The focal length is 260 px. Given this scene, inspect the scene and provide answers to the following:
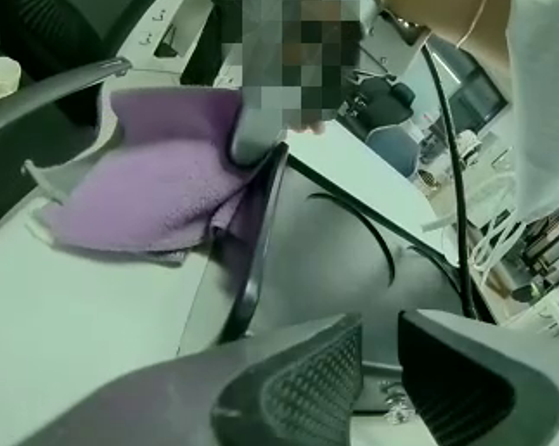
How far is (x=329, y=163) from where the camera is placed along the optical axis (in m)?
0.494

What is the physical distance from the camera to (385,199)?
0.541m

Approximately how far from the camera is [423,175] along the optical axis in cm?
317.4

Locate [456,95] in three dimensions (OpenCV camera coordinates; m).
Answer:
(3.087, -2.335, 3.635)

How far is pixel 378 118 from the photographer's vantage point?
2813mm

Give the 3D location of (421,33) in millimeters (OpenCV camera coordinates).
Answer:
(101, -150, 151)

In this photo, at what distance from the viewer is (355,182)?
506 millimetres

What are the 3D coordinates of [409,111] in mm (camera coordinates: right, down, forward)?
(1523, -1376, 2725)

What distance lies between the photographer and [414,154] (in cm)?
175.8

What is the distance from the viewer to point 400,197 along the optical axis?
606mm

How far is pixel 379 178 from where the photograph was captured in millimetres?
609

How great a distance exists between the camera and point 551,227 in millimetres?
3958
